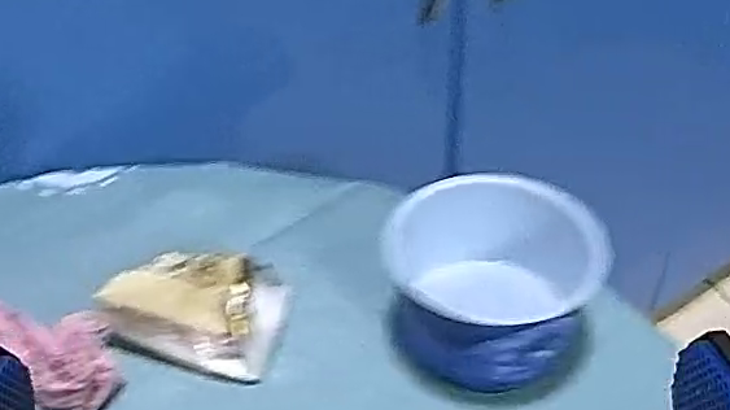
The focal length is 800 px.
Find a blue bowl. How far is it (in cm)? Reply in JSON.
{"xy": [499, 265], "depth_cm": 33.8}
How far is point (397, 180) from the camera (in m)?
0.620
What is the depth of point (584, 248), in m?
0.304
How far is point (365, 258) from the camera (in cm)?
37.3
